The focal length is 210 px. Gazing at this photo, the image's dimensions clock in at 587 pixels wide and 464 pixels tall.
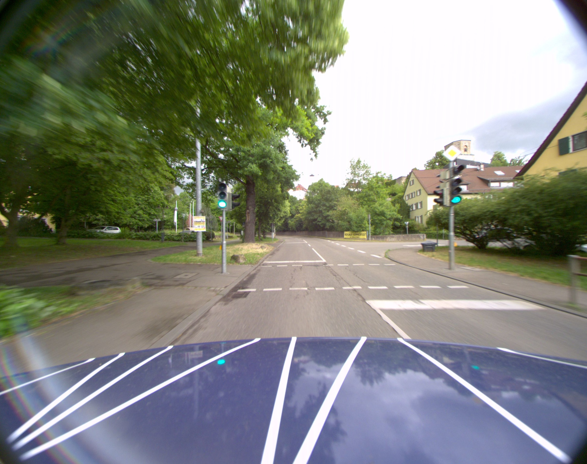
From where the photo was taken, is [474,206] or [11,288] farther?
[474,206]

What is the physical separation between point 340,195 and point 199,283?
3966 centimetres

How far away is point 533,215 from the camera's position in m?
8.11

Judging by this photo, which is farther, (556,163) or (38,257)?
(556,163)

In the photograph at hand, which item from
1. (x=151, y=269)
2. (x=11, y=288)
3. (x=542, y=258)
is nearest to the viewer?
(x=11, y=288)

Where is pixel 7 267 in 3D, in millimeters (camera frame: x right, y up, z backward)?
(-11294, -1303, -8112)

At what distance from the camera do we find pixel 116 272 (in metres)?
7.94

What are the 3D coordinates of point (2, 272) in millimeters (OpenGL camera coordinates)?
(-10810, -1414, -7621)

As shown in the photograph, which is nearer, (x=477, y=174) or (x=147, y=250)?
(x=147, y=250)

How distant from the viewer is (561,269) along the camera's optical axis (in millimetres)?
7629

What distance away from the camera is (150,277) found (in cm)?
724

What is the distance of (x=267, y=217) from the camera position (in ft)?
94.8

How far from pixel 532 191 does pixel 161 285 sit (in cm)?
1482

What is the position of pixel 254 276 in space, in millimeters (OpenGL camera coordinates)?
(-1555, -1615, -8003)

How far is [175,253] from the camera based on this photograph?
14.4 meters

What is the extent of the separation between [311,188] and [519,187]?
120 feet

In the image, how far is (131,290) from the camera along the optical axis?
523 centimetres

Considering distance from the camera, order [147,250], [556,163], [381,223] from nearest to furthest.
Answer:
[147,250]
[556,163]
[381,223]

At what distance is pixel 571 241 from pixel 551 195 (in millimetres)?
3048

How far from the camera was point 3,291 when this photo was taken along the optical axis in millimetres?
5519

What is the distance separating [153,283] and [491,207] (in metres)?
15.5

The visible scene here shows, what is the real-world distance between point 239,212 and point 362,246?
16.2m

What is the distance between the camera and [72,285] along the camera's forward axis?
20.4ft
